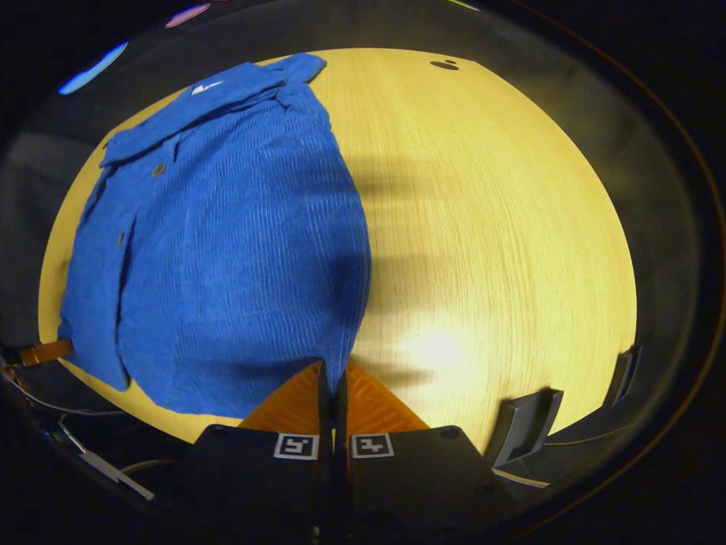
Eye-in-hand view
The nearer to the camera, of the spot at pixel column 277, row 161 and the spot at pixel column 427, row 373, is the spot at pixel column 427, row 373.
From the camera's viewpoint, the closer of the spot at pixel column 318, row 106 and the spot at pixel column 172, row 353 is the spot at pixel column 172, row 353.
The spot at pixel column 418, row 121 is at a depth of 21 cm.
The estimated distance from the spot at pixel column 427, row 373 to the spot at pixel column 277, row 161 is 21 cm.
